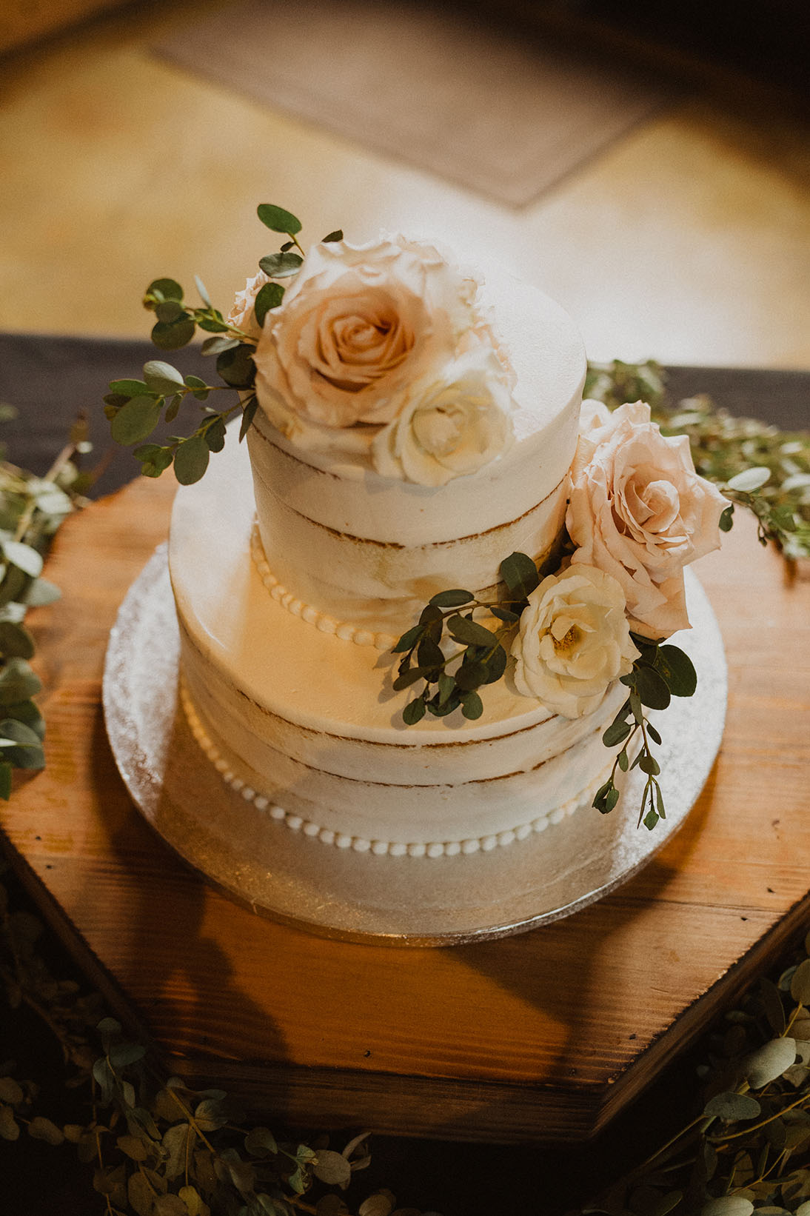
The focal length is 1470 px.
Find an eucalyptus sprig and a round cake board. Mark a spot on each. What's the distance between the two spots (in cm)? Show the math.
Eucalyptus sprig: at (225, 349), depth ≈ 63.2 cm
Round cake board: at (366, 876), depth ≈ 74.9 cm
Difference in the image plane ≈ 25.4 cm
Depth difference = 74.9 - 63.2 = 11.7 cm
Distance = sqrt(difference in the image plane^2 + depth difference^2) = sqrt(25.4^2 + 11.7^2) = 28.0 cm
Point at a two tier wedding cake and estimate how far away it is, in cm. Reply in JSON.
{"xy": [429, 560], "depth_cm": 64.8}
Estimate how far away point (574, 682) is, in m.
0.663
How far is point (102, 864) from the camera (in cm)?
77.8
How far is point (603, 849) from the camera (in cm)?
76.0
